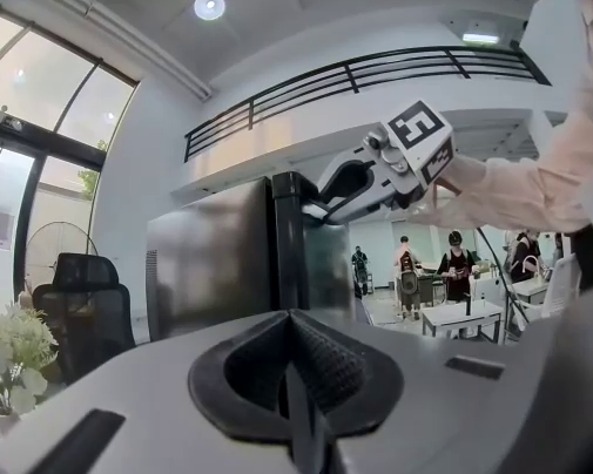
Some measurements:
Let me know the depth of the spot at pixel column 269, row 121.
A) 2.12 m
B) 1.41 m
C) 0.94 m
A
Estimate depth: the spot at pixel column 311, row 177.
A) 1.44 m
B) 6.92 m
C) 0.66 m
D) 3.16 m
D
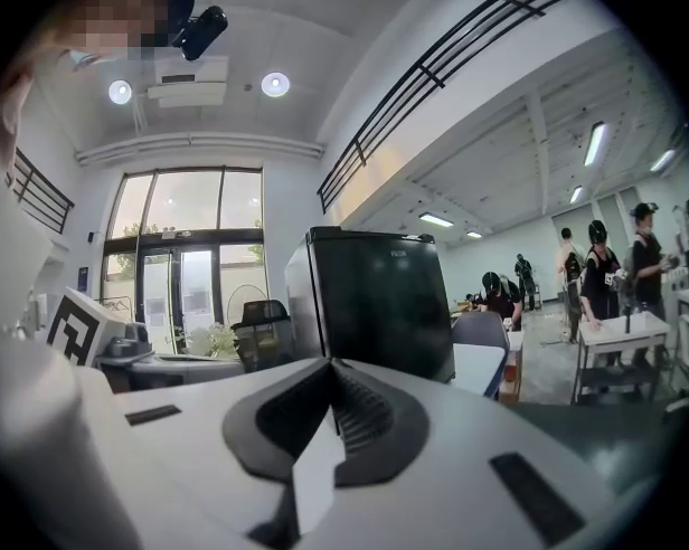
Let me know the depth of the spot at pixel column 406, row 139.
A) 1.53 m
B) 2.82 m
A
Estimate depth: the spot at pixel column 282, row 188.
A) 3.47 m
B) 1.16 m
C) 5.99 m
D) 2.00 m
A
